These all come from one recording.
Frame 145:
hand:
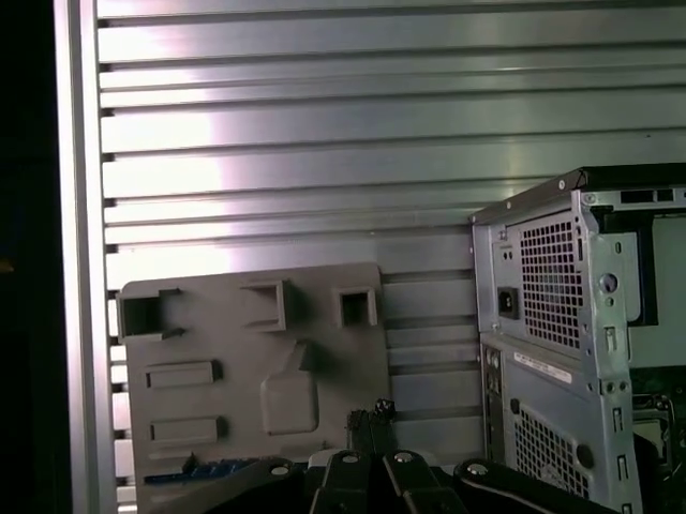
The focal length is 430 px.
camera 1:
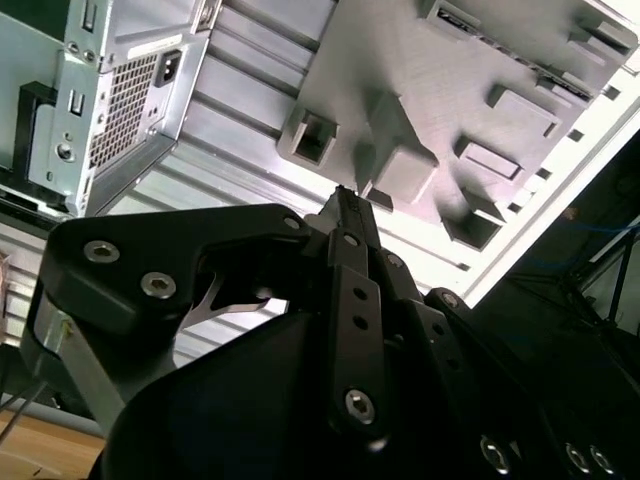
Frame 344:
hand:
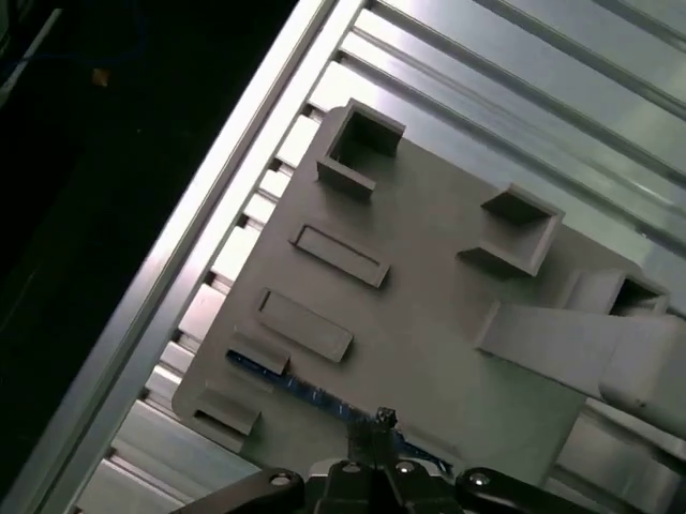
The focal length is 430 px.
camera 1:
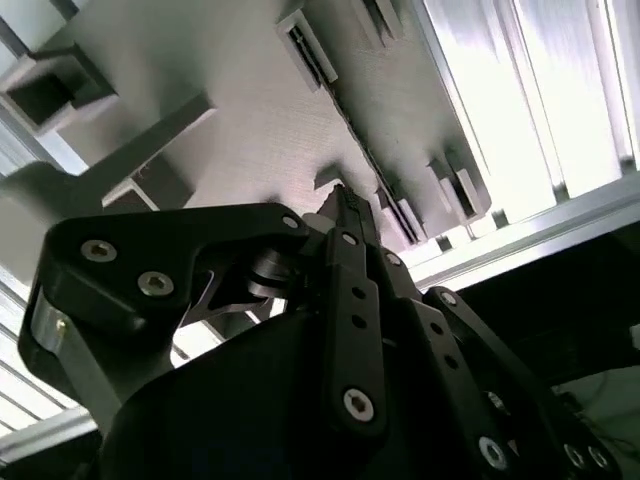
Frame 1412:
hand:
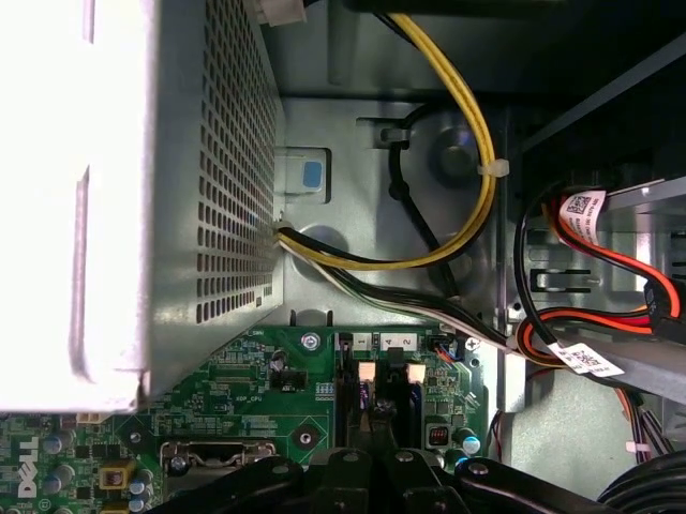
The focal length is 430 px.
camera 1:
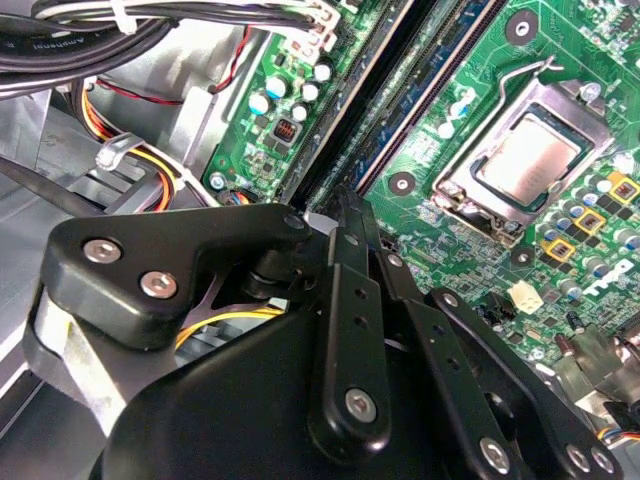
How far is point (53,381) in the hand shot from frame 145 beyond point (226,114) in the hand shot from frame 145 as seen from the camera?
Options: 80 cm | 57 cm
80 cm
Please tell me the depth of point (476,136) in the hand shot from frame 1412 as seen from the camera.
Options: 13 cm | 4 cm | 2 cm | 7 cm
13 cm
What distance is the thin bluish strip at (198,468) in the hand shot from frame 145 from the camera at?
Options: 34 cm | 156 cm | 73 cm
34 cm
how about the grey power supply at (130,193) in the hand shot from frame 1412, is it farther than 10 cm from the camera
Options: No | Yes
No
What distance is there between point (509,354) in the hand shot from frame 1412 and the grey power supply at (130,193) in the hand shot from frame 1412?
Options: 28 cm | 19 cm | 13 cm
19 cm
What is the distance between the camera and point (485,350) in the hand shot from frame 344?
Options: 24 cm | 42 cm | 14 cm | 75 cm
24 cm
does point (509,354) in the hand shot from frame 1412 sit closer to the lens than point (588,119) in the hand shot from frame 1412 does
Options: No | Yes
No
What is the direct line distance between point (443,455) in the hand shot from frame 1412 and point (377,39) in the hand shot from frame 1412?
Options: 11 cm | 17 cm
17 cm
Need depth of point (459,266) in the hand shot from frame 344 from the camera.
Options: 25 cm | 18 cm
25 cm
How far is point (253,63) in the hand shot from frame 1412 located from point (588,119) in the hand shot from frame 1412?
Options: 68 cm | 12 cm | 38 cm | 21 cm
12 cm
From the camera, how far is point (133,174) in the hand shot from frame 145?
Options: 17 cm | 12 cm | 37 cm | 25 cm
37 cm
